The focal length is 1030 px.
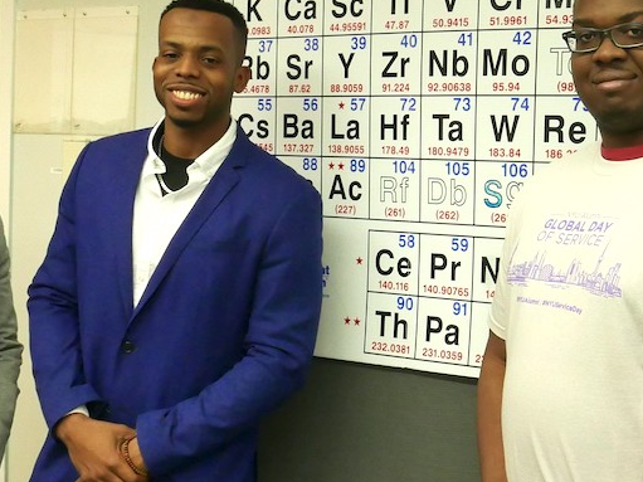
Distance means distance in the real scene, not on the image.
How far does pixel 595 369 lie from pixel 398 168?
2.95 ft

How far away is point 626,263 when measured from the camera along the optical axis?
1412 mm

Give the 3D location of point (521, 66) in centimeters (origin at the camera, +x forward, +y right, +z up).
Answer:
(204, 40, 35)

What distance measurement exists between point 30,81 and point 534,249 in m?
1.81

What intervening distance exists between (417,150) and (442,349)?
0.43 meters

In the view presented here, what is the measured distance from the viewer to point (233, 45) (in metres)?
2.17

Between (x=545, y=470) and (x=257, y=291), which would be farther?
(x=257, y=291)

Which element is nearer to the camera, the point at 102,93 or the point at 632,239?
the point at 632,239

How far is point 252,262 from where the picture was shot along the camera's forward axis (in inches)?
81.6

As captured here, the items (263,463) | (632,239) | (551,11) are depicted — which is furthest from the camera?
(263,463)

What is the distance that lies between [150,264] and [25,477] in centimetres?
111

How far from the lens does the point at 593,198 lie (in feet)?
4.95

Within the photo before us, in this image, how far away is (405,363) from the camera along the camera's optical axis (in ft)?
7.31

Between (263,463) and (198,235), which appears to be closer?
(198,235)

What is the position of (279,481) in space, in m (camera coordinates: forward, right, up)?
(2.46, -0.09, -0.56)

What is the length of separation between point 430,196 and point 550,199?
0.61m

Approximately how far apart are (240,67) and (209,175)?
26 cm

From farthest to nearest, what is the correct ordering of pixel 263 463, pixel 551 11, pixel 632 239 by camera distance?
pixel 263 463, pixel 551 11, pixel 632 239

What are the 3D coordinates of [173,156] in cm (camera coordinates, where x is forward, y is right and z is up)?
(217, -30, 17)

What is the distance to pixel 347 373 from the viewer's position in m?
2.34

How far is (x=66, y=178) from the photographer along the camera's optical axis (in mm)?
2862

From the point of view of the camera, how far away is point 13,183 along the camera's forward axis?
299 cm

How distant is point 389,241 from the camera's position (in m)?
2.25
